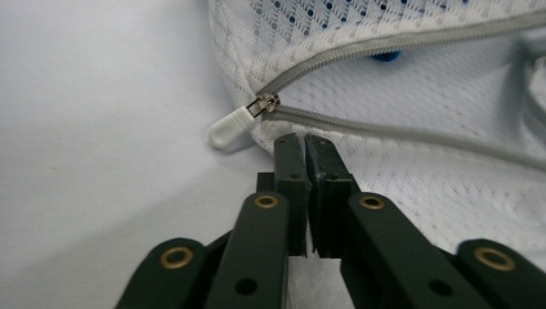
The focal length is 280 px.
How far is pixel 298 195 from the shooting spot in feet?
0.272

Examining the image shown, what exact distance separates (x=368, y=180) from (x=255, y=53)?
0.315 ft

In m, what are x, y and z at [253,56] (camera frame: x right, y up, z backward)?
(-0.009, 0.050, -0.141)

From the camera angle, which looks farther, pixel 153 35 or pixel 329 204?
pixel 153 35

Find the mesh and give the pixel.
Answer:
(412, 187)

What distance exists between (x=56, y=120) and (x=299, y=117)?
0.113m

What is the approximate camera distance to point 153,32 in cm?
15.3

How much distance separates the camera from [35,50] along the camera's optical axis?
132 mm

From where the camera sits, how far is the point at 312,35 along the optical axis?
143mm

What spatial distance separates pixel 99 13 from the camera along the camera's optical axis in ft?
0.485

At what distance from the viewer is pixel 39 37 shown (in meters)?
0.134

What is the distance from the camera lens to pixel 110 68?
0.460 ft

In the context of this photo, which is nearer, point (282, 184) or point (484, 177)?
point (282, 184)

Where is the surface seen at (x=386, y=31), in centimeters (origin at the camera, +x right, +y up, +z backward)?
(6.0, 6.4, -14.5)

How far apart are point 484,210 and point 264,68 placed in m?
0.166

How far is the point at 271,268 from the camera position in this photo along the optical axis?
0.176ft

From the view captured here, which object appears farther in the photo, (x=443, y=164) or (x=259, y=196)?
(x=443, y=164)

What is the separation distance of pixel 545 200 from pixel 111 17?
0.943ft
